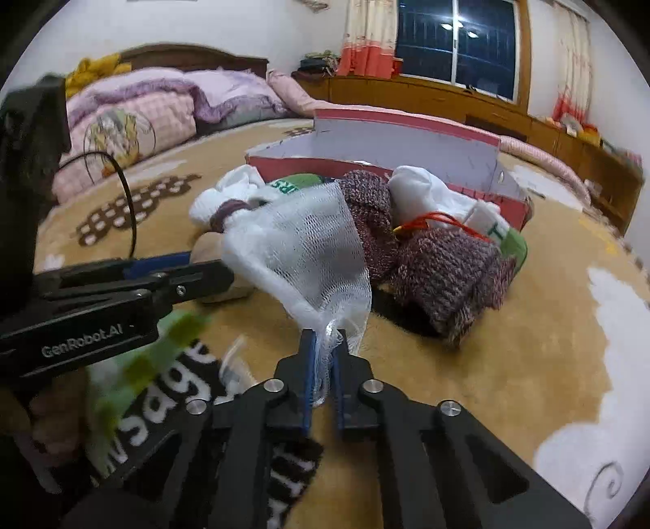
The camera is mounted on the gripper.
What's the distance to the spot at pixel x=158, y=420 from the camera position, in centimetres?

about 8.2 centimetres

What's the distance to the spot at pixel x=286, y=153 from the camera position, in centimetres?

about 30.3 centimetres

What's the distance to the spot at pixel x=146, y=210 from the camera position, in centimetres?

about 26.6 centimetres

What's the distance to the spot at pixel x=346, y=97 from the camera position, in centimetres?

about 194.5 centimetres

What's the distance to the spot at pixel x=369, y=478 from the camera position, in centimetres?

about 7.2 centimetres

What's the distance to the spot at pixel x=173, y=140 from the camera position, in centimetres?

about 67.8 centimetres

